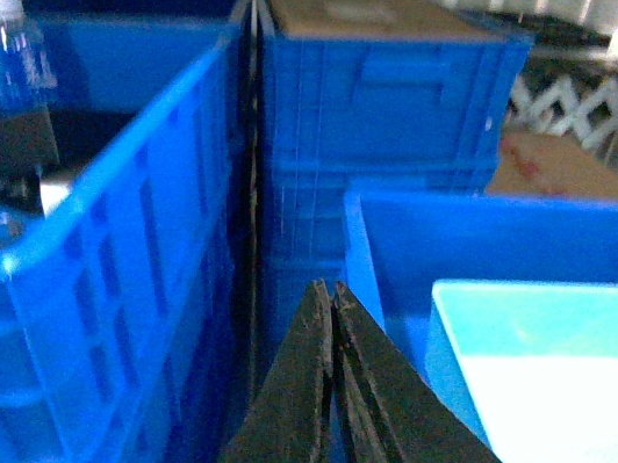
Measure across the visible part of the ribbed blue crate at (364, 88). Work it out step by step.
True size ≈ 31.9 cm
Edges: (263, 78), (506, 104)
Apparent size = √((506 - 263)² + (104 - 78)²) = 244 px
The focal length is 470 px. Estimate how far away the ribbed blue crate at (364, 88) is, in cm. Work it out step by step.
Distance = focal length × true size / apparent size = 470 × 31.9 / 244 = 61.4 cm
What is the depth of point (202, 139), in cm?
45.1
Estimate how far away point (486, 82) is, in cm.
59.4
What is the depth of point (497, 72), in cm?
58.6
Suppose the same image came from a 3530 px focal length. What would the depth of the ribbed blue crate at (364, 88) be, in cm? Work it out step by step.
Distance = focal length × true size / apparent size = 3530 × 31.9 / 244 = 461.5 cm
